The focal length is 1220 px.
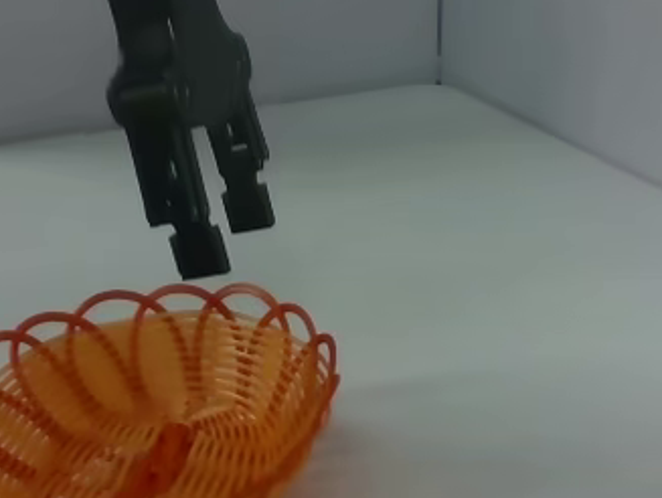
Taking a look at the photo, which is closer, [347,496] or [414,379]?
[347,496]

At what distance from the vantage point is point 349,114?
0.890 m

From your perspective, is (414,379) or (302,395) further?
(414,379)

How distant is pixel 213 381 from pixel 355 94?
46.9 cm

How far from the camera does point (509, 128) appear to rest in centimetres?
84.7

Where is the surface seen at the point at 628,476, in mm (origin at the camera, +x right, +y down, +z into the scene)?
(109, 84, 455)

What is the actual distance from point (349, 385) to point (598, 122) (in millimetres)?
326

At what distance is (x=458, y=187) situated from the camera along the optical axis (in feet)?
2.431

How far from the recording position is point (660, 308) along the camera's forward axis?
1.910ft

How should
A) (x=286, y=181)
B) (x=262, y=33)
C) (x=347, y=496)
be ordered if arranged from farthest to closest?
1. (x=262, y=33)
2. (x=286, y=181)
3. (x=347, y=496)

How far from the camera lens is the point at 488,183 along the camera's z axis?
74.7 centimetres

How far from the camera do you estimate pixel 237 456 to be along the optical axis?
454 millimetres

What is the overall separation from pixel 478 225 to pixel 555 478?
9.87 inches

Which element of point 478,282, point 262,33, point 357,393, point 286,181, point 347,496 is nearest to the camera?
point 347,496

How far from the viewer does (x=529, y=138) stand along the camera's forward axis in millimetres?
822

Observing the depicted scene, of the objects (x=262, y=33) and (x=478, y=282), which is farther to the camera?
(x=262, y=33)

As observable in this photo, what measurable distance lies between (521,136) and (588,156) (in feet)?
0.192

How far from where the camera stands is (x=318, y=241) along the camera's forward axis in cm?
67.0

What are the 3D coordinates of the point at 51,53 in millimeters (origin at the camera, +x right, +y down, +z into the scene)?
(-191, -134, 836)

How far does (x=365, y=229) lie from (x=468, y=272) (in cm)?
7.9

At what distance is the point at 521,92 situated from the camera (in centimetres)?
85.0

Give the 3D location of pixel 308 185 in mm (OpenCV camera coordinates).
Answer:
(-14, -39, 752)

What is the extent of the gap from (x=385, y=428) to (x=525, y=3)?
422 millimetres
